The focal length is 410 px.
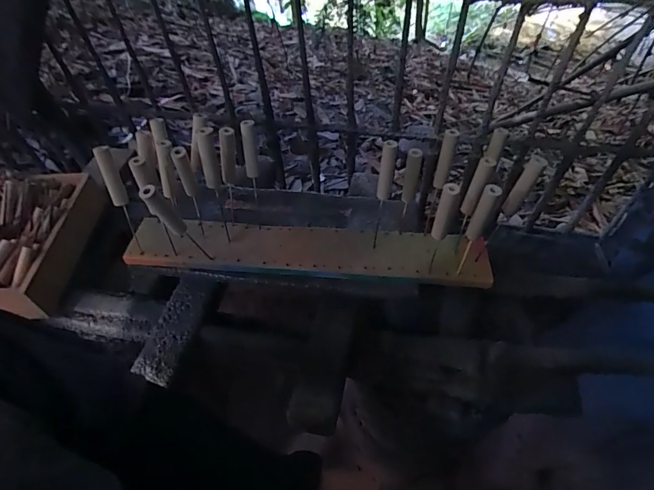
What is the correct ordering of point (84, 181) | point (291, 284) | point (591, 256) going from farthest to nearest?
point (591, 256) → point (84, 181) → point (291, 284)

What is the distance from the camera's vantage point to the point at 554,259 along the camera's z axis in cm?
128.3

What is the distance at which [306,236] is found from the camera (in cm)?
66.0

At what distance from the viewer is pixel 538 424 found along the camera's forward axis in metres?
1.137

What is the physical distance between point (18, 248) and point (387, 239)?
595 mm

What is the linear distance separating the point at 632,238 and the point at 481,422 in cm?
73.6

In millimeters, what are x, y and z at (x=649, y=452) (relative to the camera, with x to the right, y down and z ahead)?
(771, 496, 979)

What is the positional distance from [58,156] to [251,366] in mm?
1610

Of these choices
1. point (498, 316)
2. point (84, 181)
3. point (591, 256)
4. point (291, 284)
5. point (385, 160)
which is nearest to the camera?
point (385, 160)

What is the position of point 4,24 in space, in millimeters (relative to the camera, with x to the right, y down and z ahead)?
(-723, -494, 918)

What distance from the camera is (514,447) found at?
3.808 ft

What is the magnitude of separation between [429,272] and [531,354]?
0.667 ft

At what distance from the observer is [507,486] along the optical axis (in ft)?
3.831

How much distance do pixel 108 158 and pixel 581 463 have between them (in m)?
1.402

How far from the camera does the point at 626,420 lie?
3.336 ft

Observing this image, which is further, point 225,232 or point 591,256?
point 591,256

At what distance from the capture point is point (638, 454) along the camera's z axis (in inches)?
39.65

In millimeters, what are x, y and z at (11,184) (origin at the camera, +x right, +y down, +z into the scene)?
(-563, -108, 731)

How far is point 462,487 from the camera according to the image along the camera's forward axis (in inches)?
46.57

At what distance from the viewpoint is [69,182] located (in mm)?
802

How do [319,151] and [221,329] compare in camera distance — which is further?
[319,151]

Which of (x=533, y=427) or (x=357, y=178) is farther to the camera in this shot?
(x=533, y=427)

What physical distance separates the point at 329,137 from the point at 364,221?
1934 millimetres
